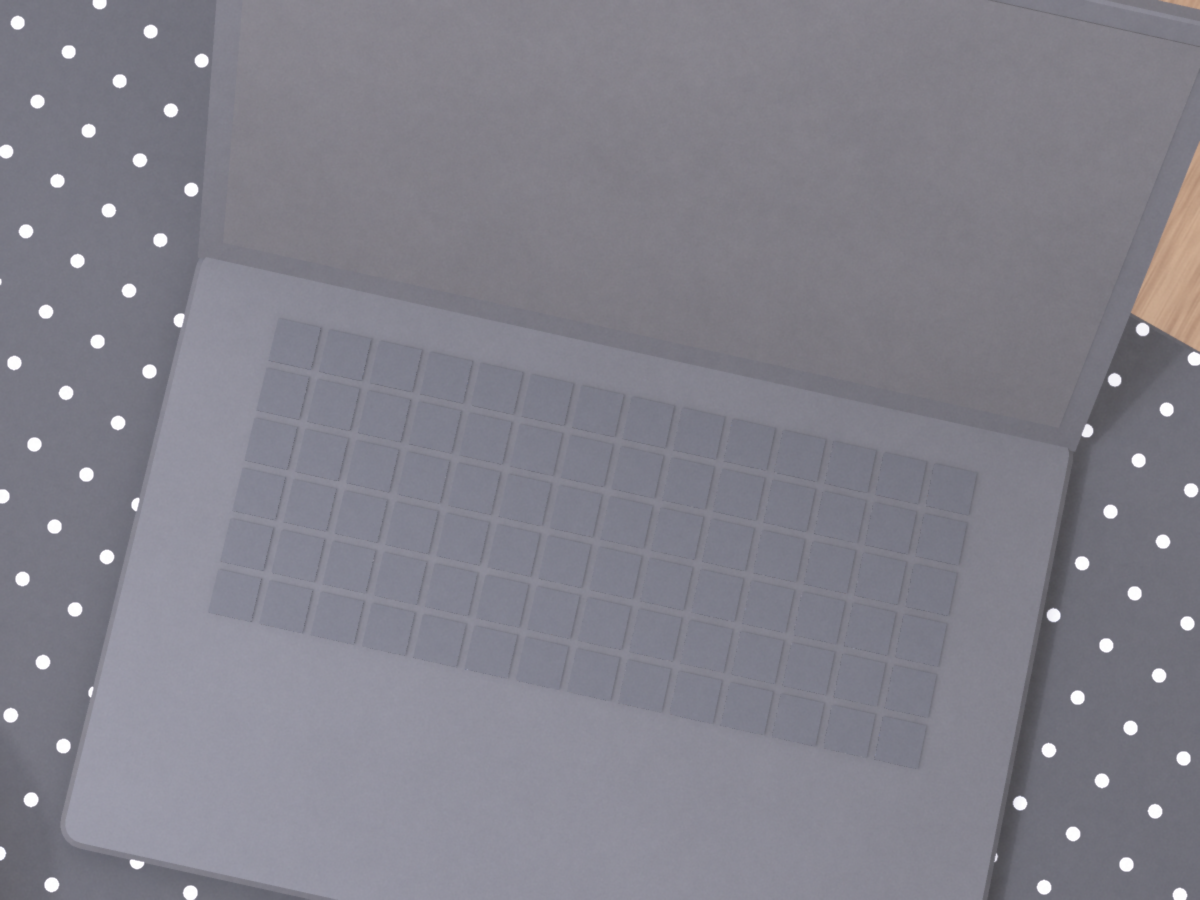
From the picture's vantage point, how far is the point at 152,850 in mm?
1098

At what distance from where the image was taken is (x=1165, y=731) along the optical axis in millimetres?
1130

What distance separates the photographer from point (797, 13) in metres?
1.005

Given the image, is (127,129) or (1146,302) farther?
(1146,302)

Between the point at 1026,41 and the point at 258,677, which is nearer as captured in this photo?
the point at 1026,41

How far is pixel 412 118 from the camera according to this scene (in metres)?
1.065

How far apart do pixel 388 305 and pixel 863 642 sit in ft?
0.701

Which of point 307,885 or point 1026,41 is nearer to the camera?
point 1026,41

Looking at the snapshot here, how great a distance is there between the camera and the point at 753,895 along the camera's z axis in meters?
1.103

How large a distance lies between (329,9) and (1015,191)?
241 millimetres

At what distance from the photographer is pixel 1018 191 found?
104.5cm

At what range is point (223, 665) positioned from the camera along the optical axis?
3.637ft

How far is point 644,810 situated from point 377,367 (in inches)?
7.43

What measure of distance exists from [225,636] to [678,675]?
16.5cm

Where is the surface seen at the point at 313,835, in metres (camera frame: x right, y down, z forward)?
(-0.103, 0.138, 1.101)

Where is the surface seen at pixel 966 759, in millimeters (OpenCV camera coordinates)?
(133, 112, 1114)

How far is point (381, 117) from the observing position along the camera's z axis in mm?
1067

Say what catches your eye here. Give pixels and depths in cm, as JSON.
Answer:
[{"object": "laptop", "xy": [624, 441], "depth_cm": 112.7}]
